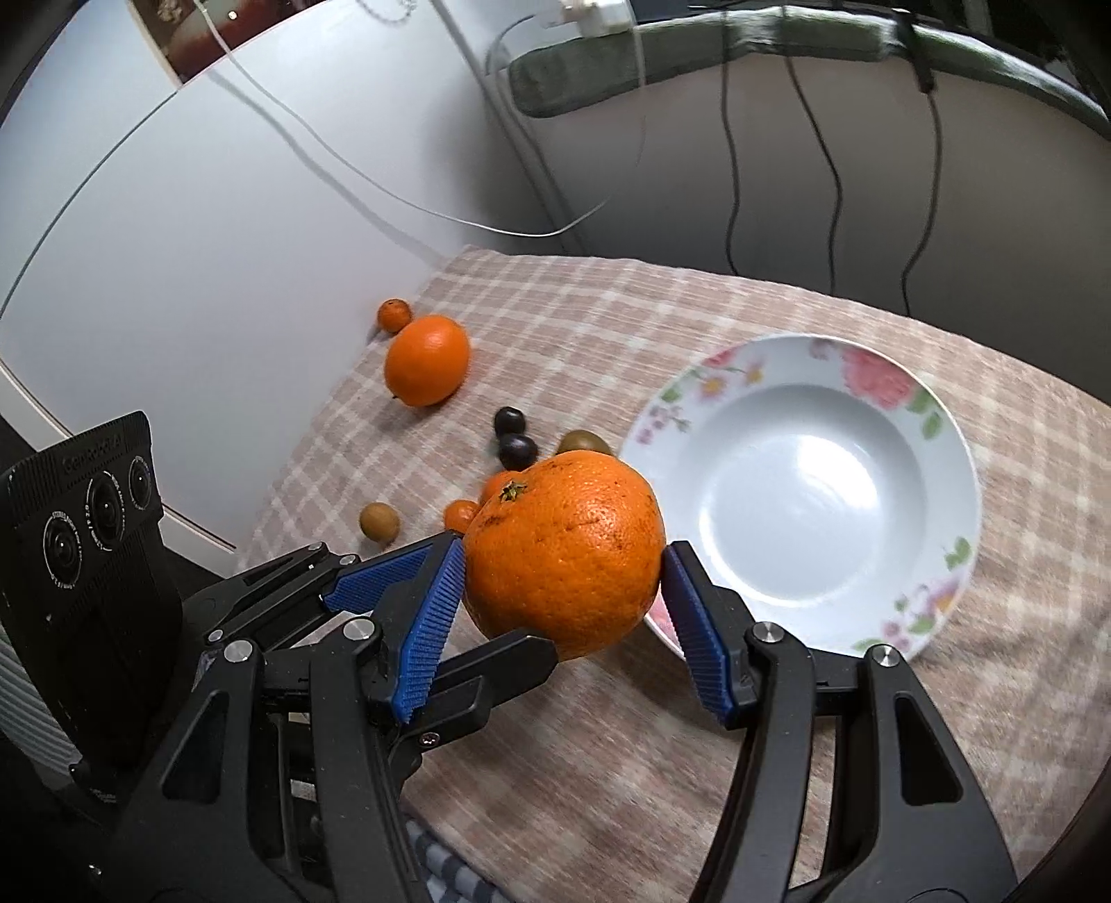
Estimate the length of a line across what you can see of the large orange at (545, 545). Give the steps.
Physical span ≈ 5.7 cm
Edge pixels: (471, 522), (658, 580)
Apparent span = √((658 - 471)² + (580 - 522)²) = 196 px
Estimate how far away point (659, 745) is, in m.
0.149
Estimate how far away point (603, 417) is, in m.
0.266
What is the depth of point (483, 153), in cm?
45.9
